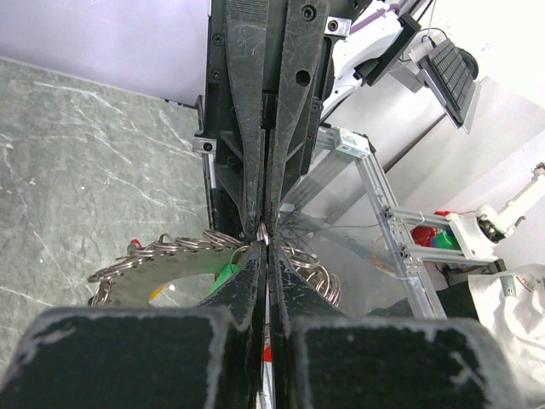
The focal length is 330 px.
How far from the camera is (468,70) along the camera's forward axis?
0.842 metres

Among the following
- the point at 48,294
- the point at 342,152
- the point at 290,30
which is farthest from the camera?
the point at 342,152

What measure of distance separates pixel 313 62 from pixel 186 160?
0.546m

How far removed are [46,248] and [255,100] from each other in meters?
0.446

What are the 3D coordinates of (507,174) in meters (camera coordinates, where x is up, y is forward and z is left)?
(0.162, 1.646, -1.178)

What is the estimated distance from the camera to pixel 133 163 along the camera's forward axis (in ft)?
1.998

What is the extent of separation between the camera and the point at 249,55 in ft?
0.533

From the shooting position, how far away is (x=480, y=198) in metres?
1.806

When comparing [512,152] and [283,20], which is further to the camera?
[512,152]

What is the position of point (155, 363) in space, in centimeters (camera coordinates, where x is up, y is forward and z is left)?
(-1.5, 3.1, 1.1)

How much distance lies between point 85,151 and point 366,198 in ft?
2.647

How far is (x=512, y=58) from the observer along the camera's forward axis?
104.2 cm

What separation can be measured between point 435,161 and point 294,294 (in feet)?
5.327

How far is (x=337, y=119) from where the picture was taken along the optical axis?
1.171 m

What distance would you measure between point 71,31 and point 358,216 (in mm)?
877

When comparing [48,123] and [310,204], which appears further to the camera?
[310,204]

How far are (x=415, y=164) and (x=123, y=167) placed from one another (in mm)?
1305

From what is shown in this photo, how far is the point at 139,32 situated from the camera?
25.43 inches

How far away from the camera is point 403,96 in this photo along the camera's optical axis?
1166 millimetres

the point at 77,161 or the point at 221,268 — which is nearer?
the point at 221,268

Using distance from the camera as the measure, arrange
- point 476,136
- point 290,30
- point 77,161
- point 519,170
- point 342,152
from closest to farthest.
point 290,30 < point 77,161 < point 342,152 < point 476,136 < point 519,170

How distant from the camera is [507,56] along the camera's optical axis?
3.387 ft

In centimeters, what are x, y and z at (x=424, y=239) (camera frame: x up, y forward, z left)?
(-9.8, 98.7, -45.4)
